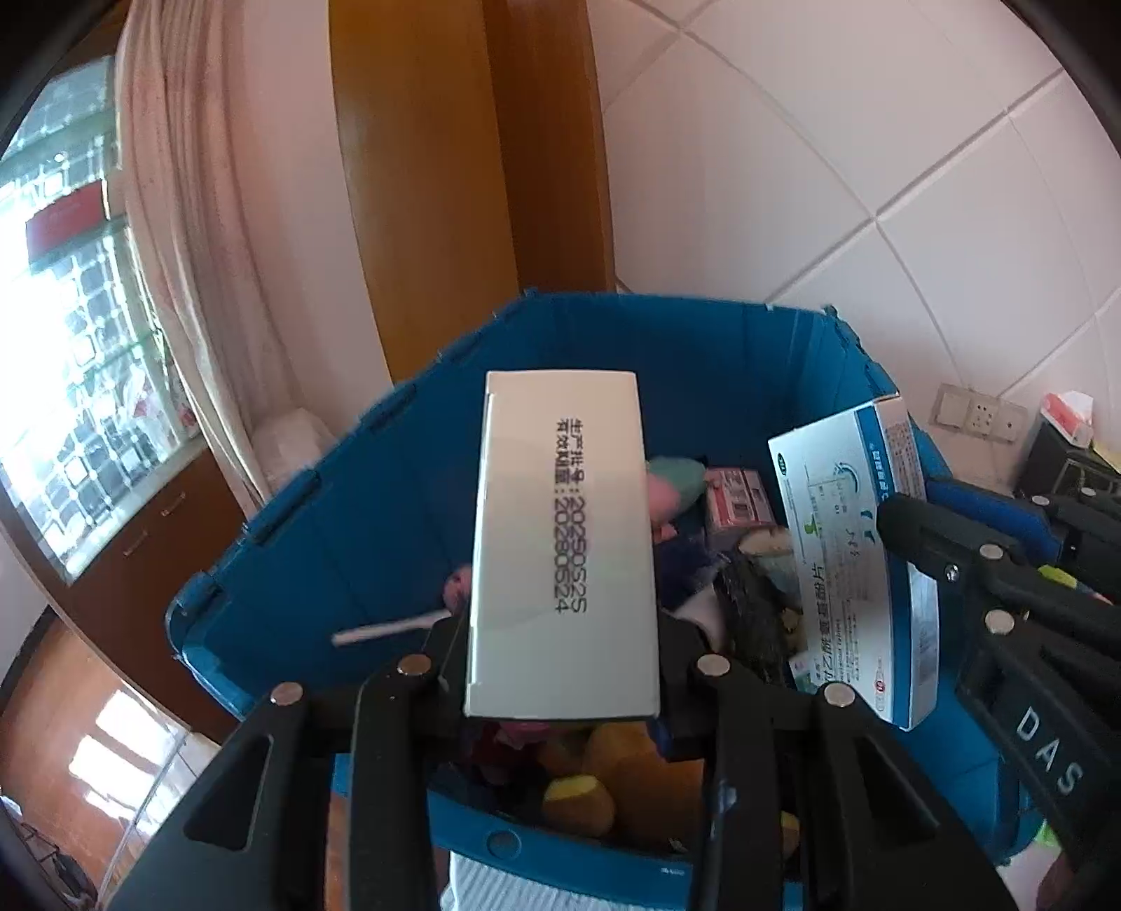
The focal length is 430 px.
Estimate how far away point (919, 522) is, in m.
0.090
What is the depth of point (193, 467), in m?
0.882
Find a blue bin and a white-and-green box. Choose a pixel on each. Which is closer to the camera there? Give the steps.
Blue bin: at (365, 533), depth ~ 28.0 cm
White-and-green box: at (565, 547), depth ~ 8.2 cm
Compare the depths: 8.2 < 28.0
Answer: white-and-green box
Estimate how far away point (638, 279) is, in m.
0.661
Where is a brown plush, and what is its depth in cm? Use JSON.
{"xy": [596, 778], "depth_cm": 19.0}
